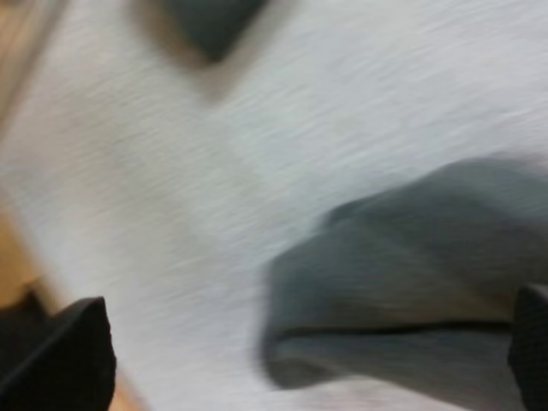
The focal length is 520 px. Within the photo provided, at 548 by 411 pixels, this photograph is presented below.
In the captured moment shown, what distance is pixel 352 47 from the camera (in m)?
0.28

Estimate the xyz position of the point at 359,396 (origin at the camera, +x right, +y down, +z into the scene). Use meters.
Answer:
(0.039, 0.092, 0.262)

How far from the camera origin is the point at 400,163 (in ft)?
0.86

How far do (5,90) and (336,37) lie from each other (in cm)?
28.8

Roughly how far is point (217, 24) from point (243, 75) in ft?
0.10

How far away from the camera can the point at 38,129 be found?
15.96 inches

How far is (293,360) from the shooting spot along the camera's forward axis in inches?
10.81

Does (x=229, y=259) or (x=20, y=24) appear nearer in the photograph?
(x=229, y=259)

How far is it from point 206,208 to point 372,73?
0.13 m

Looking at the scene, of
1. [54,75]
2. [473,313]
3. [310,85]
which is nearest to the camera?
[473,313]

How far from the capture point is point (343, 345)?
0.816ft

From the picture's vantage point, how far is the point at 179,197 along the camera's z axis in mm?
331

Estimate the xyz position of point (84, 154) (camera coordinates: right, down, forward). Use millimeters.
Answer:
(-141, -42, 378)

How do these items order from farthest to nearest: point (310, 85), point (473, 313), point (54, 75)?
point (54, 75) > point (310, 85) > point (473, 313)

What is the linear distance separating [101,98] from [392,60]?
0.699ft

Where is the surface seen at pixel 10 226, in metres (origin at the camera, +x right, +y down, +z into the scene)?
(-0.209, 0.010, 0.408)

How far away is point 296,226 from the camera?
288 millimetres

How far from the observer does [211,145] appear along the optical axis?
1.054 feet

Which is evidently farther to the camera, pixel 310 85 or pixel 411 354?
pixel 310 85

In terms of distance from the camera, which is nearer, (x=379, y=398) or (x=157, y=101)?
(x=379, y=398)

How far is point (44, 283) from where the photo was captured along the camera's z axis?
1.264 ft

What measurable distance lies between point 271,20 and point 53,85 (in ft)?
0.64

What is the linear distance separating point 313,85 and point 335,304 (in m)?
0.12
